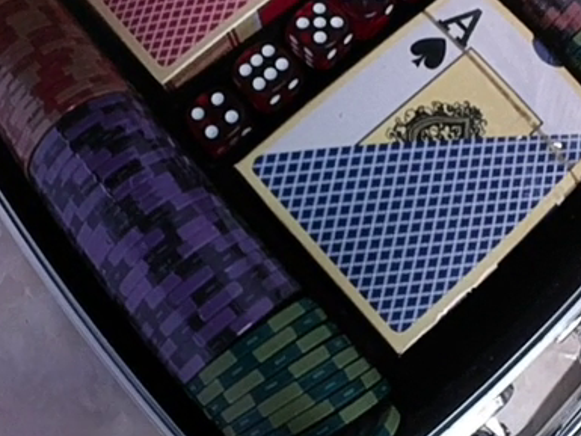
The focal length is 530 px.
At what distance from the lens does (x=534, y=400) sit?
0.15 meters

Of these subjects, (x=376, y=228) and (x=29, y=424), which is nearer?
(x=376, y=228)

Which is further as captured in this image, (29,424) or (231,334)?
(29,424)

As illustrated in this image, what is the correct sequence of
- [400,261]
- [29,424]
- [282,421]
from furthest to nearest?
[29,424], [400,261], [282,421]

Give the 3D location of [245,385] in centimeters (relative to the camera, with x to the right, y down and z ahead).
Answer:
(-1.0, 3.6, 11.1)

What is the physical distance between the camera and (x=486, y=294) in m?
0.13

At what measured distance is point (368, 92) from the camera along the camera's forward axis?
0.14 meters

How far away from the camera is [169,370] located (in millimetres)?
122

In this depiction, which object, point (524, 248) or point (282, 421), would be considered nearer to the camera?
point (282, 421)

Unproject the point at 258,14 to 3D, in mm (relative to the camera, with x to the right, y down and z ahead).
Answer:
(-9, -59, 147)

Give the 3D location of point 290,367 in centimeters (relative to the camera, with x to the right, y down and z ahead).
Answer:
(0.0, 3.2, 11.2)

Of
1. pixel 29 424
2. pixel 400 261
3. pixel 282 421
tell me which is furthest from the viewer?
pixel 29 424

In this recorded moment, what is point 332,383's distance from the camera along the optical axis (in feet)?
0.37

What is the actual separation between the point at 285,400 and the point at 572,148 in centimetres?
10.0

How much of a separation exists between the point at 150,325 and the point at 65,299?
27 millimetres

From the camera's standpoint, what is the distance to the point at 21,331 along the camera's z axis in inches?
6.39

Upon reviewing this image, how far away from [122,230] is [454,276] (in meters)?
0.08

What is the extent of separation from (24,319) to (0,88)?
0.08m

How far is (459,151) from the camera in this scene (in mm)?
133

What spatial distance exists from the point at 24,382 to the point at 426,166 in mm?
145

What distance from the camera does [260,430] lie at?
111mm

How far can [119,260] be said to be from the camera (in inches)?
4.66
